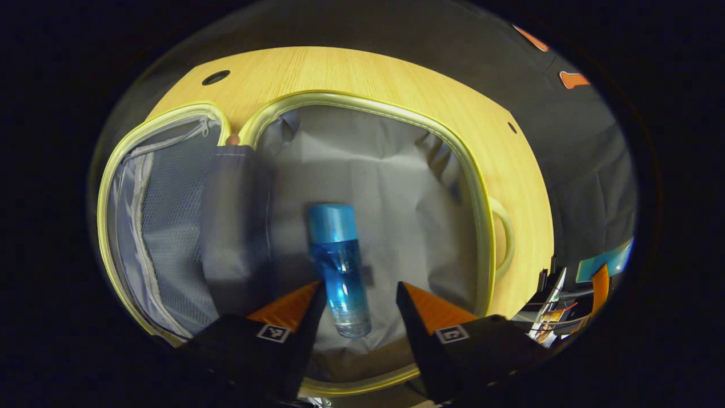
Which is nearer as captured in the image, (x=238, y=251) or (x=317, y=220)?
(x=238, y=251)

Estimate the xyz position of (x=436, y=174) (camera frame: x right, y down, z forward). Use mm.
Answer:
(91, -41, 209)

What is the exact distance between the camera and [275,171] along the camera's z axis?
0.159 meters

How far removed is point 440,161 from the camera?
0.202 m

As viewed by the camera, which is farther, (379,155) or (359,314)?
(379,155)

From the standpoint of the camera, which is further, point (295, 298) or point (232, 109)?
point (232, 109)

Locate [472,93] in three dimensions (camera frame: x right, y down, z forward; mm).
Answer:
(351, -404, 403)

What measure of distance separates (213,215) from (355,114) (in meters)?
0.160

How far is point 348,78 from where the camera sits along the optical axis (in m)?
0.251

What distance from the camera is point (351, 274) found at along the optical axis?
0.139 metres

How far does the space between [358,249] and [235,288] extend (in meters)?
0.104

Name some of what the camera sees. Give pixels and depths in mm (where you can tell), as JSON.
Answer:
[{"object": "grey fabric divider", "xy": [234, 220], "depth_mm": 95}, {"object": "open suitcase", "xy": [397, 180], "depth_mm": 212}, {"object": "blue bottle", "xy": [338, 270], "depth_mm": 137}, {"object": "suitcase lid", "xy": [163, 226]}, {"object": "carry handle", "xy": [503, 235]}]

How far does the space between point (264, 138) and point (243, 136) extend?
25 mm

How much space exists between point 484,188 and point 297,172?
0.624 feet

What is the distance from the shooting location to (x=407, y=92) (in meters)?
0.286

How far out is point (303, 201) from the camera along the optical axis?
0.556 ft

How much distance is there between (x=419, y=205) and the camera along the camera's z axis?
0.701 feet

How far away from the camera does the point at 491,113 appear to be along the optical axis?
41.1cm
